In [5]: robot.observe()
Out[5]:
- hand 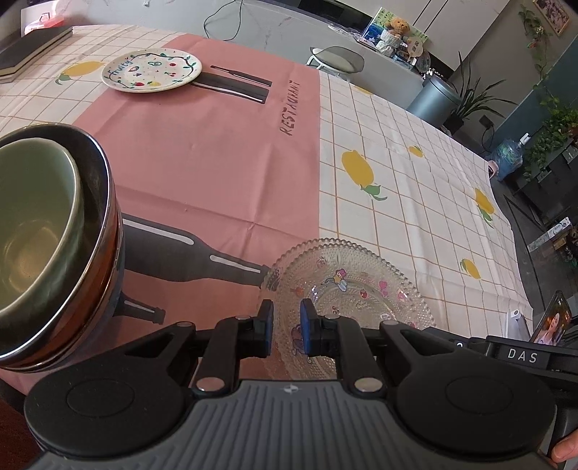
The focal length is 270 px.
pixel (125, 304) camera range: 15.7 cm.
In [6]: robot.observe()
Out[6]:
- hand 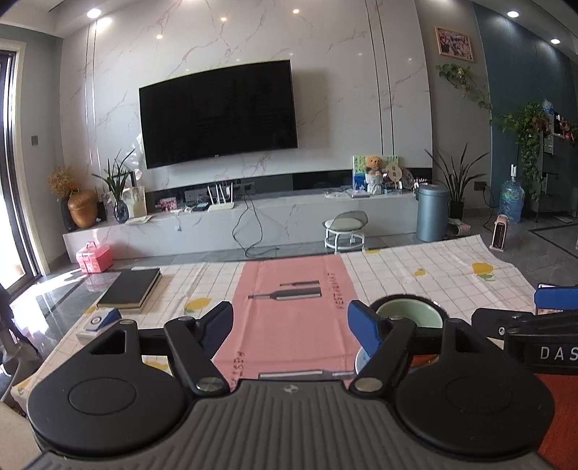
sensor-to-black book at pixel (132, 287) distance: 66.0 cm.
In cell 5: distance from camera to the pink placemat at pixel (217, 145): 26.1 cm.
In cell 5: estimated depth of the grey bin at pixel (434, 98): 127.9 cm.
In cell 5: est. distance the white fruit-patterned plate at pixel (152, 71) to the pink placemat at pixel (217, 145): 18.1 cm.
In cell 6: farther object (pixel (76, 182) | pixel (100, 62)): Pixel (76, 182).
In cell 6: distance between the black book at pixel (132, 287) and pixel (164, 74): 189.8 cm.
